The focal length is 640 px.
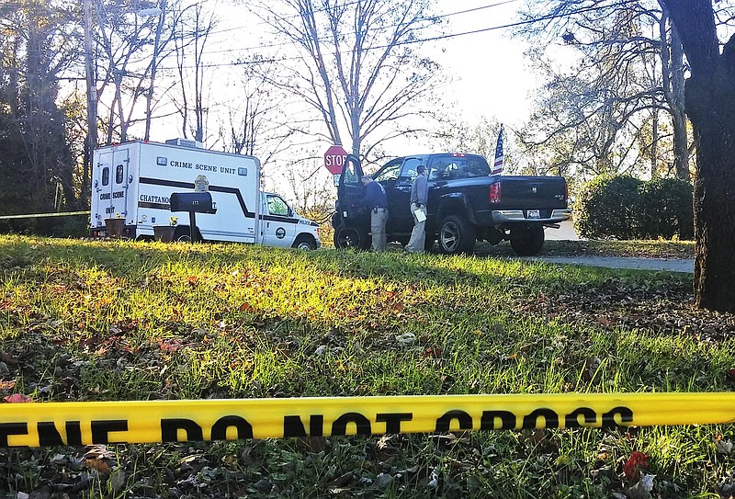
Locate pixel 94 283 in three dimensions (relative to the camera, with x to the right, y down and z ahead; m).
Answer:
(-2.40, 0.30, 5.67)

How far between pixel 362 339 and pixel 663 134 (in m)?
32.3

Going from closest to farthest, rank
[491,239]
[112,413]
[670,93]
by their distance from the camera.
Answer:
[112,413]
[491,239]
[670,93]

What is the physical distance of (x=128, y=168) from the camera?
1535 centimetres

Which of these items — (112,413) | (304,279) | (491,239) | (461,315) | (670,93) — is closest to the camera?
(112,413)

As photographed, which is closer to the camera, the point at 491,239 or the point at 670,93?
the point at 491,239

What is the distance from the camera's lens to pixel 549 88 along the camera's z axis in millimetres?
24703

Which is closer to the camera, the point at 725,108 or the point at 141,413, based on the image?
the point at 141,413

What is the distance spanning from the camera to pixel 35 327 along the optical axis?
13.5 ft

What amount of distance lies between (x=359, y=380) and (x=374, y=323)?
3.93 ft

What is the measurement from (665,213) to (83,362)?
17.3 metres

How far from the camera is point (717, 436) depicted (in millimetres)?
3051

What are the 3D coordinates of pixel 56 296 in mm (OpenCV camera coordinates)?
(-2445, 368, 5070)

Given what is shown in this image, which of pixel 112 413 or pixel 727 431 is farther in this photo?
pixel 727 431

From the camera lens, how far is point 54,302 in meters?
4.80

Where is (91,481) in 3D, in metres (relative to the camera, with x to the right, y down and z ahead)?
(-1.09, 0.91, 2.54)

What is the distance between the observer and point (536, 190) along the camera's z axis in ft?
36.5

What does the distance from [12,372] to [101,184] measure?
45.4 feet

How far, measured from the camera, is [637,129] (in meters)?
30.8

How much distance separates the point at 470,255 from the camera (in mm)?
11195

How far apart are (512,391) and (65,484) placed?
6.98 feet

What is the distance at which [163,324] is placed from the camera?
4309mm

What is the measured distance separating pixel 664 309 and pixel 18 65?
28.8m
